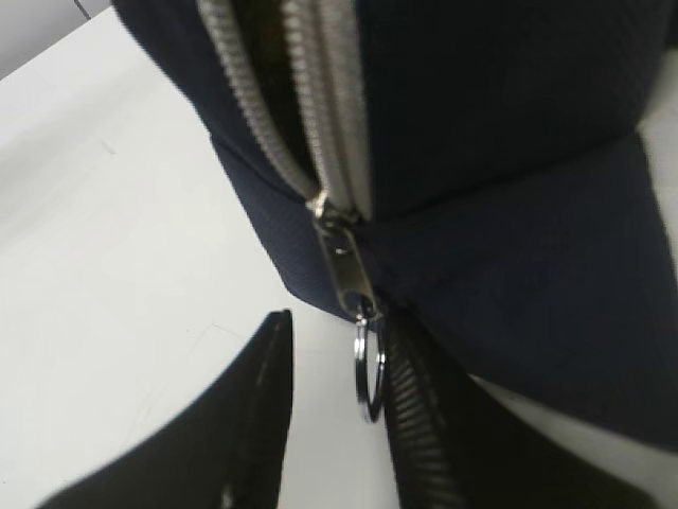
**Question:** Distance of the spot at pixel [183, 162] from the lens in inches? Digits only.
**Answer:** 12.9

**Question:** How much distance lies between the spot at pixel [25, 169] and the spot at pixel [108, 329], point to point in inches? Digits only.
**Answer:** 8.8

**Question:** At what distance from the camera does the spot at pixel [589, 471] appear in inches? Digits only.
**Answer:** 2.5

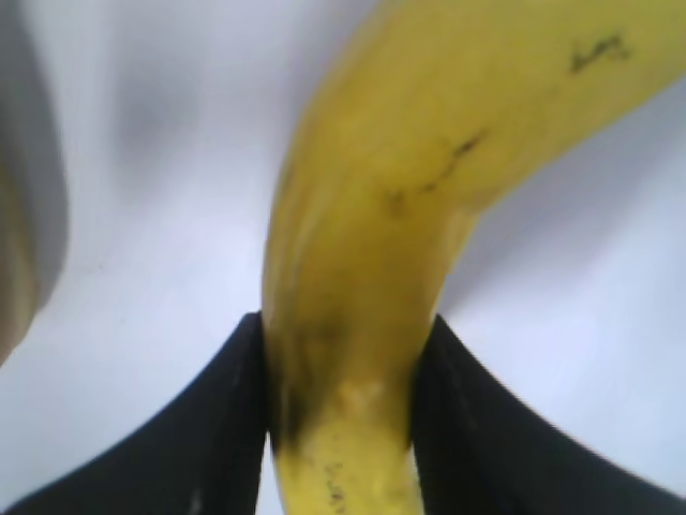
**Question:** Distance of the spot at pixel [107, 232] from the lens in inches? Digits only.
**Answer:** 5.4

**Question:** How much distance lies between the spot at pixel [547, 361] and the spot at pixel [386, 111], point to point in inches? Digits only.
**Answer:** 3.8

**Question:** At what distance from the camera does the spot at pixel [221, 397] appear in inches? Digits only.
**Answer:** 3.3

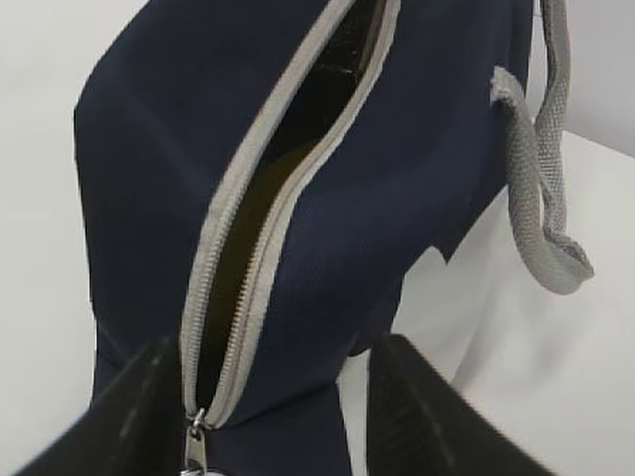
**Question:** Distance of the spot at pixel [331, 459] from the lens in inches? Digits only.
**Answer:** 10.7

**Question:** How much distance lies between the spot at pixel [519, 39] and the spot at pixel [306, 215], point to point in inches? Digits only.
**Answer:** 4.3

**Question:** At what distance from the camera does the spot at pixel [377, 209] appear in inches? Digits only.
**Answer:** 8.0

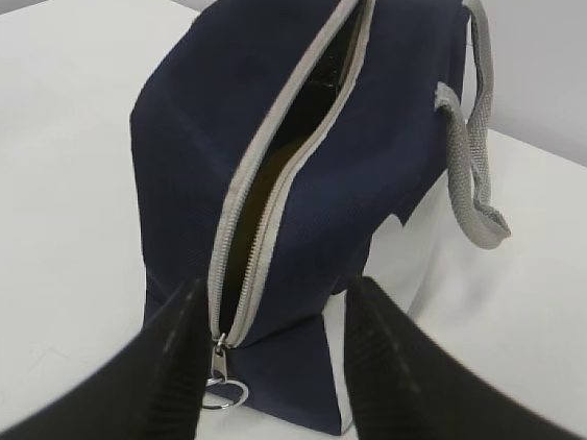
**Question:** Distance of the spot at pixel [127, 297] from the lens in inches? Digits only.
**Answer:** 14.8

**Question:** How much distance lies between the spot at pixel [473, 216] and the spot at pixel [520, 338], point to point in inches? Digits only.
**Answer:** 6.2

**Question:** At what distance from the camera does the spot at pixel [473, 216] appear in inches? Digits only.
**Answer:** 10.2

